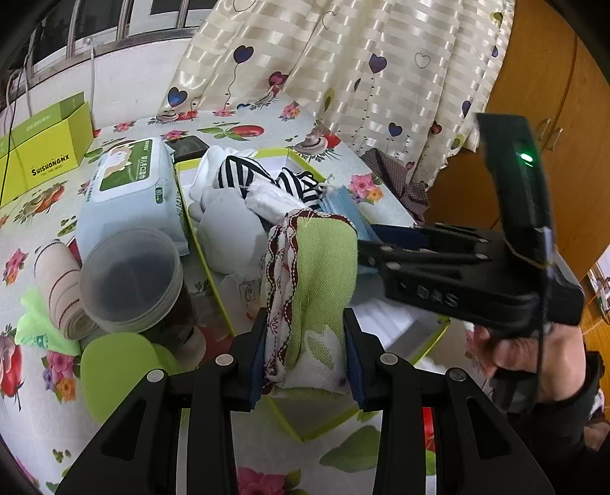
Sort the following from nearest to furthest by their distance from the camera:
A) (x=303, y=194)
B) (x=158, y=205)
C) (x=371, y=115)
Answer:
(x=158, y=205) < (x=303, y=194) < (x=371, y=115)

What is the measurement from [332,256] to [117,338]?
0.12 meters

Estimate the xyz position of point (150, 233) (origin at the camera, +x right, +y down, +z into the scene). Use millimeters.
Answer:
(-96, -14, 124)

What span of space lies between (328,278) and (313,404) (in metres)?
0.09

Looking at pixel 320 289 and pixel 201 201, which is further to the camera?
pixel 201 201

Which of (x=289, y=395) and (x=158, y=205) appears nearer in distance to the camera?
(x=289, y=395)

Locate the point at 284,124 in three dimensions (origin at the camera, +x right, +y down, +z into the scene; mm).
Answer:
(-38, -261, 412)

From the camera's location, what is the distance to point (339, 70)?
0.45m

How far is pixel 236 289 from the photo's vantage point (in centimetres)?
15.7

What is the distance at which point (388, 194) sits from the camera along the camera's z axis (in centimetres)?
29.2

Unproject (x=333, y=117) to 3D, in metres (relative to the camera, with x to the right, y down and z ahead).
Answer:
(0.075, -0.351, 0.520)

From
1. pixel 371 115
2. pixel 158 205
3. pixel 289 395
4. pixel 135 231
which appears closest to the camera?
pixel 289 395

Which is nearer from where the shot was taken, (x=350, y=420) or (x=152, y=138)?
(x=350, y=420)

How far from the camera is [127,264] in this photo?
0.366 feet

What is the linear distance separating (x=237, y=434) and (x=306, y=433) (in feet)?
0.15

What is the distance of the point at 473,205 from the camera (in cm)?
71.1

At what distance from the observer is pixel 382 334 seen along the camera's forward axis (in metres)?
0.18

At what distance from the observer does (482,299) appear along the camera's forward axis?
0.268 feet

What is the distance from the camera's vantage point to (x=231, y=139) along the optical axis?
363 millimetres

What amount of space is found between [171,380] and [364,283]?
0.18m

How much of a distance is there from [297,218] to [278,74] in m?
0.48

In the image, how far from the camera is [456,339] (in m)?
0.19
